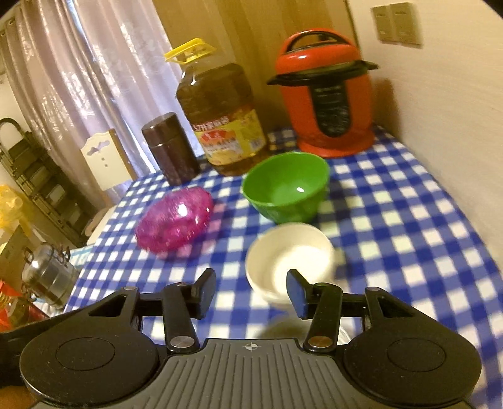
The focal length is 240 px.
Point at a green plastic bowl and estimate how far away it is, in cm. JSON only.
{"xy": [286, 189], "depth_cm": 44.6}
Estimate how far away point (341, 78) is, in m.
0.368
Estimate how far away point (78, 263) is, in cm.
104.2
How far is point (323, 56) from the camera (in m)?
0.366
